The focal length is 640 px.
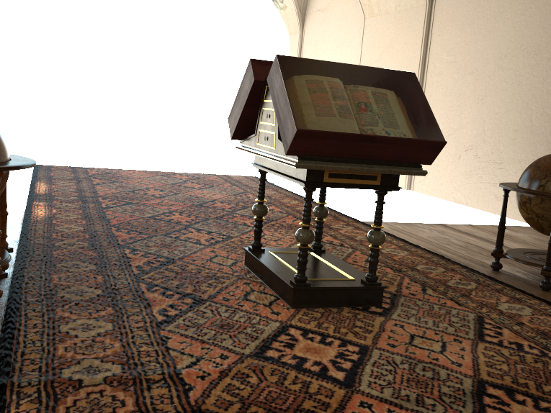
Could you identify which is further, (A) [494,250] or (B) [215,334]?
(A) [494,250]

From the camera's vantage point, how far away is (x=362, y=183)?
500 centimetres

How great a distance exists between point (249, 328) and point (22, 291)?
1755 mm

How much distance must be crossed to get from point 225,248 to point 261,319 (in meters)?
2.27

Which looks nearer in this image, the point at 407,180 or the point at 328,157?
the point at 328,157

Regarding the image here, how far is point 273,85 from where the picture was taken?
495 cm

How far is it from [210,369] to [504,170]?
9.28 metres

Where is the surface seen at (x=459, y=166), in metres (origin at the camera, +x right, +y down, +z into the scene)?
(3.76, -0.82, 12.92)

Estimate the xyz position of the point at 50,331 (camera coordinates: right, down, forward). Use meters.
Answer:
(-1.43, 0.79, 4.12)

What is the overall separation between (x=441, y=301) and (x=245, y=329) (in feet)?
6.54

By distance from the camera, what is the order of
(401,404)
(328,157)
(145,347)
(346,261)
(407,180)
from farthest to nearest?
(407,180), (346,261), (328,157), (145,347), (401,404)

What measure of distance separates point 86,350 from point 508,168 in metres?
9.48

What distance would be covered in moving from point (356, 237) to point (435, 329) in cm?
344

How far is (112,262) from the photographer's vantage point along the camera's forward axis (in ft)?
19.3

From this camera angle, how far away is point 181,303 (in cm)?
488

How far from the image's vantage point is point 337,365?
3936 millimetres

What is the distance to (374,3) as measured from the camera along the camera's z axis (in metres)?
16.2

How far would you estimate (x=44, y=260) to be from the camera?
578 cm

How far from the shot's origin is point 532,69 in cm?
1100

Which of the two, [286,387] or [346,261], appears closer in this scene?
[286,387]

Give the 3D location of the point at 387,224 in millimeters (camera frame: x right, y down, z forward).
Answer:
(1686, 275, 9528)

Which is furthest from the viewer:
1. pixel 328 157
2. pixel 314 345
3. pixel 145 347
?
pixel 328 157

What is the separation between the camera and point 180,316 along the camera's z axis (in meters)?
4.59
